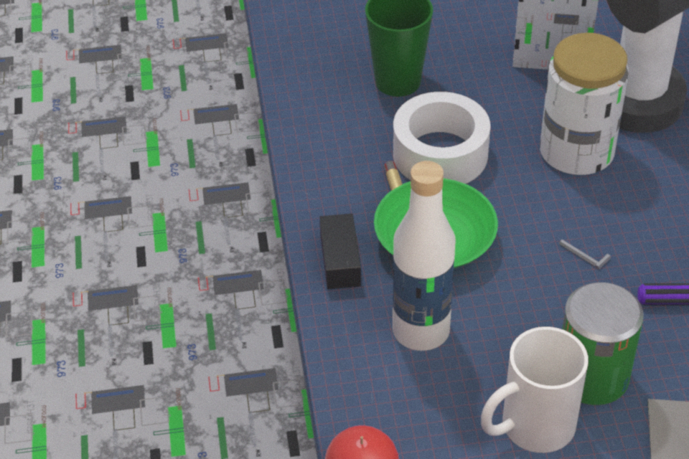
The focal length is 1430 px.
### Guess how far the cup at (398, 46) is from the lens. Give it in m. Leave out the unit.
1.67

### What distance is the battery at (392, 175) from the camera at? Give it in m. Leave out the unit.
1.63

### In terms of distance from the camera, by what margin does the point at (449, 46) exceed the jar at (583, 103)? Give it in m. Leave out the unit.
0.24

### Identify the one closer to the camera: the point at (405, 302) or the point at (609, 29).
point at (405, 302)

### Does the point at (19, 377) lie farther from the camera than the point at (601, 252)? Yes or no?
yes

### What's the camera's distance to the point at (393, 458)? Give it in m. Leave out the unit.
1.33

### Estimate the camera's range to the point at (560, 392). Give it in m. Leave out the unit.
1.32

